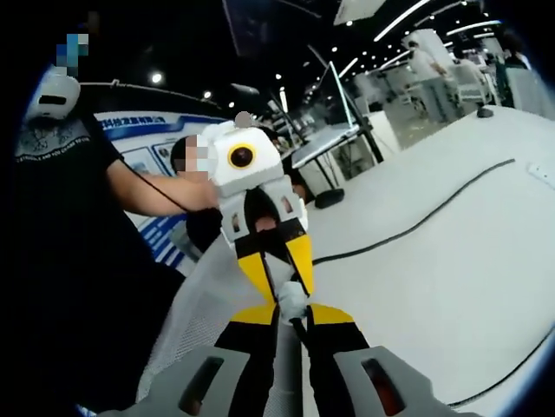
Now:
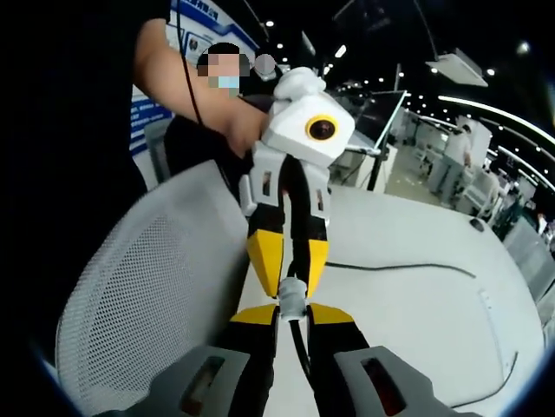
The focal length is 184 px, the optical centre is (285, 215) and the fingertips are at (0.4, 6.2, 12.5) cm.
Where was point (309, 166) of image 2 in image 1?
[266, 185]
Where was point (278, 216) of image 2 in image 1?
[253, 240]
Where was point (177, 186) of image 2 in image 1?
[206, 264]
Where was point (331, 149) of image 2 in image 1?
[266, 163]
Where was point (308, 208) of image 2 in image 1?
[278, 218]
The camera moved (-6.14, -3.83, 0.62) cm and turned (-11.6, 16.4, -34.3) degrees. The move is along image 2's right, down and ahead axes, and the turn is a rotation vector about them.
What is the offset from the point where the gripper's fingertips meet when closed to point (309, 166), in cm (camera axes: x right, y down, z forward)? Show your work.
Same point in image 1: (266, 185)
Lens distortion: small
Corrected for the turn = (266, 185) rotated by (11.6, -16.4, 34.3) degrees = (245, 121)
Shift in x = 245 - 309 = -64 px
Pixels from centre = 245 - 285 = -40 px
Depth = (focal length · move right - pixels from centre · move ahead) / shift = (184 · (-6.14) - (-40) · 0.62) / (-64) = (-1129.76 - (-24.8)) / (-64) = -1104.96 / (-64) = 17.3 cm
Right of the camera ≈ 2.3 cm
Down from the camera ≈ -4.8 cm
From the fingertips = (right, down, depth) - fingertips = (2.3, -4.8, 17.3) - (0.4, 6.2, 12.5) = (1.9, -11.0, 4.8) cm
Between the fingers? no
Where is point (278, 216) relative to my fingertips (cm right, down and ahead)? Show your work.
Same point in image 1: (253, 240)
Lens distortion: small
Corrected for the turn = (253, 240) rotated by (11.6, -16.4, 34.3) degrees = (199, 164)
Shift in x = 199 - 278 = -79 px
Pixels from centre = 199 - 285 = -86 px
Depth = (focal length · move right - pixels from centre · move ahead) / shift = (184 · (-6.14) - (-86) · 0.62) / (-79) = (-1129.76 - (-53.32)) / (-79) = -1076.44 / (-79) = 13.6 cm
Right of the camera = (x - centre x) · depth / focal length = (278 - 285) · 13.6 / 184 = -0.5 cm
Down from the camera = (y - centre y) · depth / focal length = (216 - 215) · 13.6 / 184 = 0.1 cm
From the fingertips = (right, down, depth) - fingertips = (-0.5, 0.1, 13.6) - (0.4, 6.2, 12.5) = (-0.9, -6.1, 1.1) cm
Between the fingers? no
